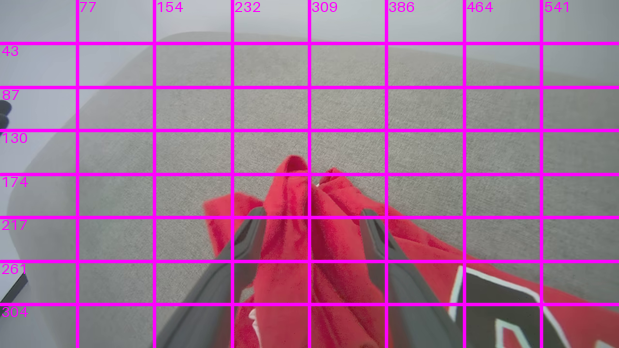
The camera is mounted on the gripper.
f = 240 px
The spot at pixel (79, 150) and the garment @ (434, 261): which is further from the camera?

That's the spot at pixel (79, 150).

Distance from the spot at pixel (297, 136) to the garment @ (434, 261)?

approx 15.9 cm

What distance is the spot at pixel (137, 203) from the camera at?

Close to 25.3 cm.

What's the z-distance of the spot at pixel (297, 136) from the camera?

It's 24.0 cm away.

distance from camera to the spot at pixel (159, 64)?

43.8 cm, roughly.

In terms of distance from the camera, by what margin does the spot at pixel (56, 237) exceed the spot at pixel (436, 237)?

11.5 cm.

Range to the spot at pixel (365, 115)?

Looks like 23.4 cm.

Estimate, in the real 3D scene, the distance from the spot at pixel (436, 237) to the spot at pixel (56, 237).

Roughly 41.3 cm in a straight line.

